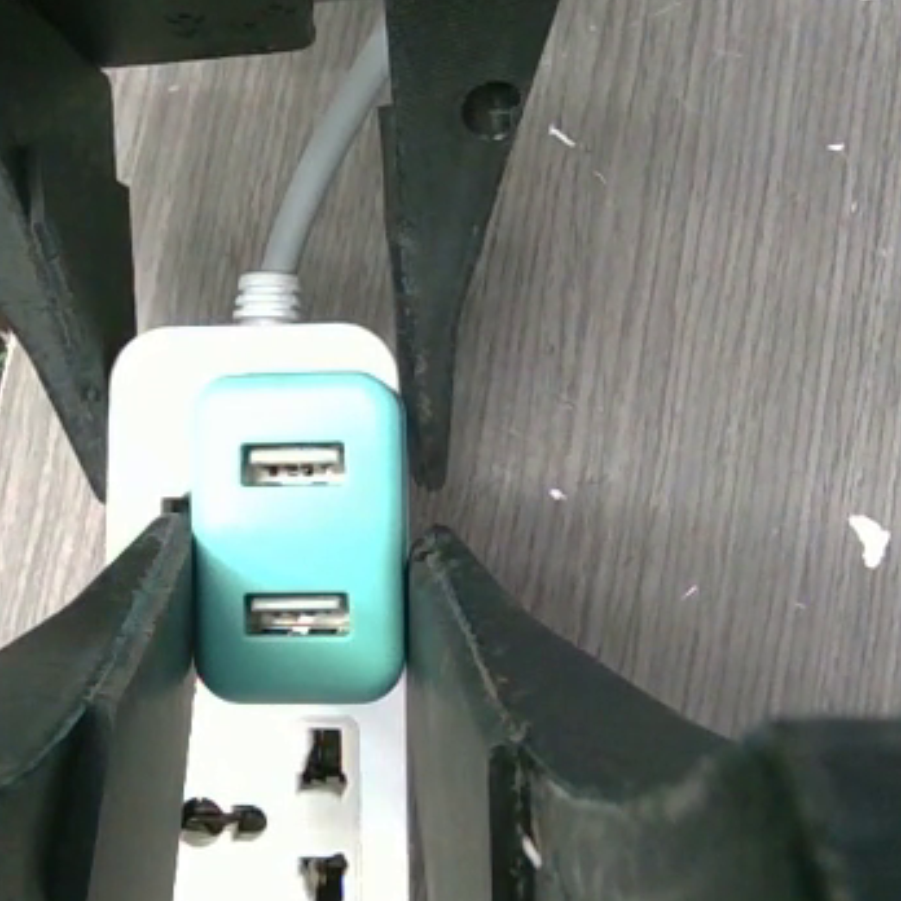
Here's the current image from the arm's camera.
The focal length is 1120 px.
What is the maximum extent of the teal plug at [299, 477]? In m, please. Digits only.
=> 0.039
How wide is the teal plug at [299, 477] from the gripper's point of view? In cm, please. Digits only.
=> 2.5
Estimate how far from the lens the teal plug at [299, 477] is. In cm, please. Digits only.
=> 13.4
